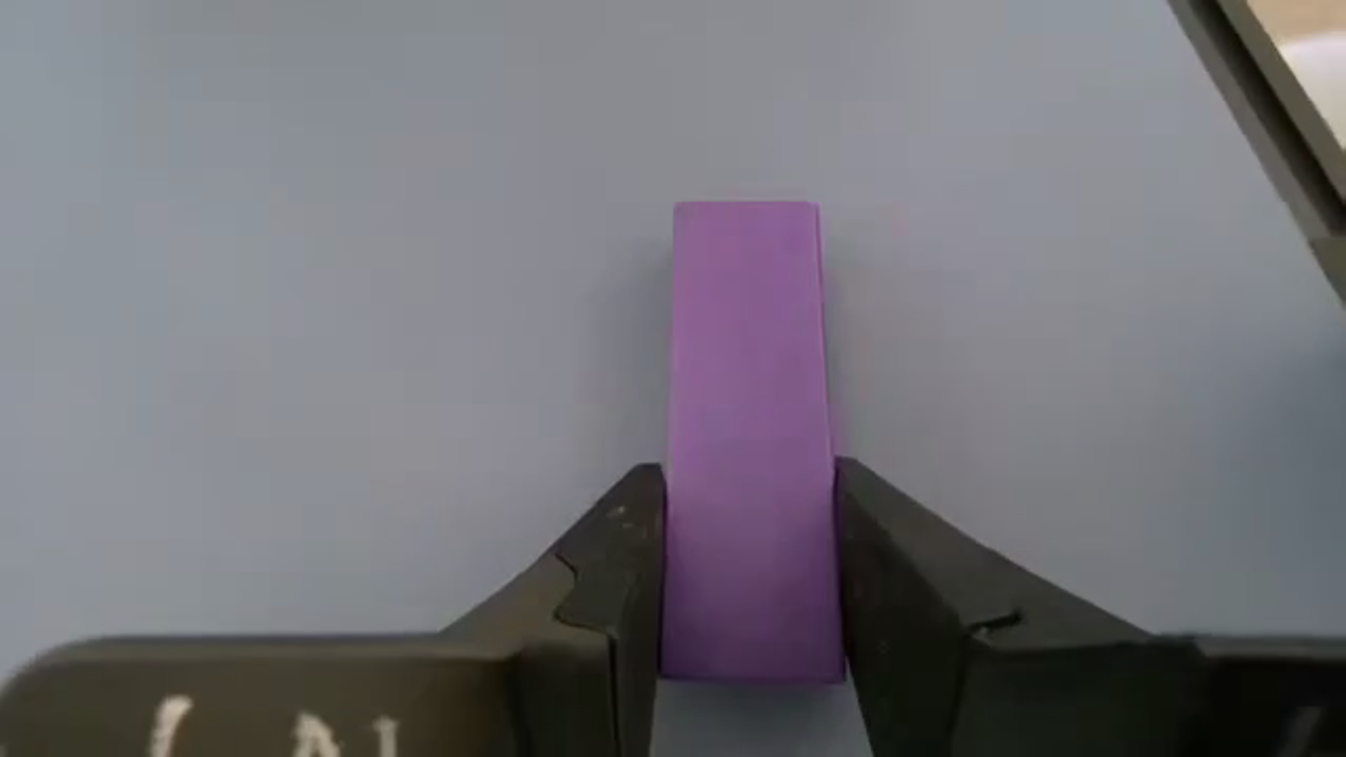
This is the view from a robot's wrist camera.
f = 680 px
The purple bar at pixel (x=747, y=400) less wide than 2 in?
yep

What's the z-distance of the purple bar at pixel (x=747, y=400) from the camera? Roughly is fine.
10 cm, roughly.

